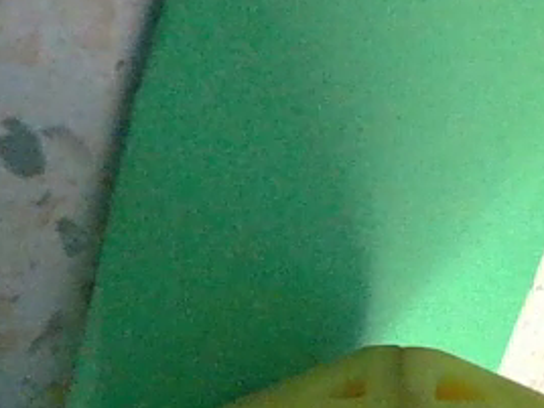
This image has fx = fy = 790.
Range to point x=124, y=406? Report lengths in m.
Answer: 0.076
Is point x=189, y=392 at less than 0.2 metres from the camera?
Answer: yes
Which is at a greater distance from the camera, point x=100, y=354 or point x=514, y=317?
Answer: point x=514, y=317
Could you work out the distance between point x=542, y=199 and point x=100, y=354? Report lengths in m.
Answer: 0.082
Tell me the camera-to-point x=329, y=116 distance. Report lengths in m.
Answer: 0.078
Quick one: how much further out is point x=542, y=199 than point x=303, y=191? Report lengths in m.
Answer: 0.047
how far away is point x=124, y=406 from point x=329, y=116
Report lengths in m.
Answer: 0.033
